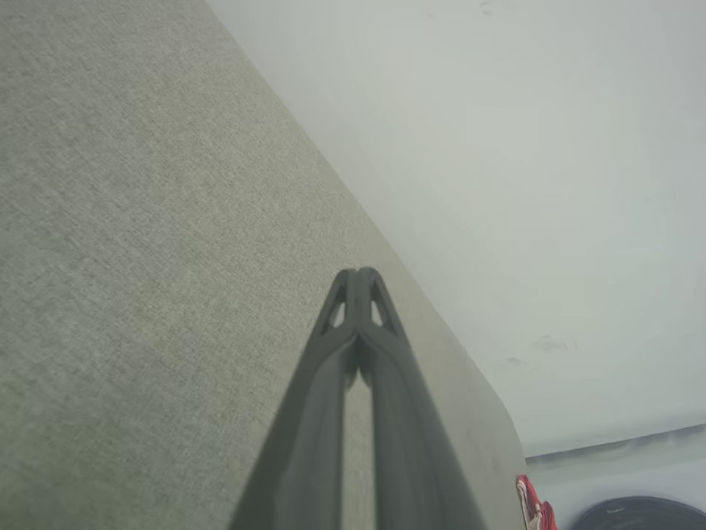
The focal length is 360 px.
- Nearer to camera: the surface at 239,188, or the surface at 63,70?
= surface at 63,70
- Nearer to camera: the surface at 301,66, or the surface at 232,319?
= surface at 232,319
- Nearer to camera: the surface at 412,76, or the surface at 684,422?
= surface at 412,76
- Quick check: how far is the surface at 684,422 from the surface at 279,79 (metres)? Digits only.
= 1.33
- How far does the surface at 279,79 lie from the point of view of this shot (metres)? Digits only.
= 0.58
